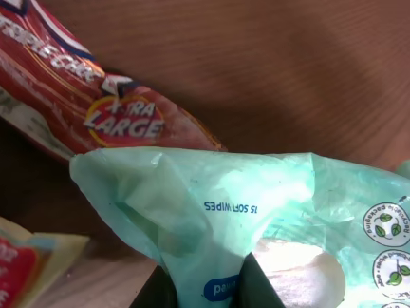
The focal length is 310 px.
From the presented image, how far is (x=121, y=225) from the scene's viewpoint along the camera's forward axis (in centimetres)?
8.5

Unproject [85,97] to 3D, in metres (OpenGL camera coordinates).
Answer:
(-0.047, 0.022, -0.120)

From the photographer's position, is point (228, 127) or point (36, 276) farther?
point (228, 127)

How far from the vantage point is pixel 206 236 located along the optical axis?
7.5 cm

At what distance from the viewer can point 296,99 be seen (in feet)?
0.697

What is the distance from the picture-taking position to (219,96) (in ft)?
0.578

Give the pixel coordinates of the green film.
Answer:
(293, 206)

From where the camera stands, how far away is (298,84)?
0.216 meters

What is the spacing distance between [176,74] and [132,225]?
0.100 metres

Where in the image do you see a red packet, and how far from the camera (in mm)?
(74, 84), 117 mm

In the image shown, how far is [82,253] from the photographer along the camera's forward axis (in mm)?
124

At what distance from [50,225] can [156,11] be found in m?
0.117

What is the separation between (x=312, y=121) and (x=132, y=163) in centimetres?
16.8

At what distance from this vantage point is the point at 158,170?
8.0 cm

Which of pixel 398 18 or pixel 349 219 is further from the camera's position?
pixel 398 18

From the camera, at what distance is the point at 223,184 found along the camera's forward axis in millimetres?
81

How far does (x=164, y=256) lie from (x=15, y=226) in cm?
4.3

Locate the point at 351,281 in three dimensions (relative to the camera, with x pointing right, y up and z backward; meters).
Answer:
(0.051, -0.044, -0.106)

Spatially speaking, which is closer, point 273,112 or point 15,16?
point 15,16
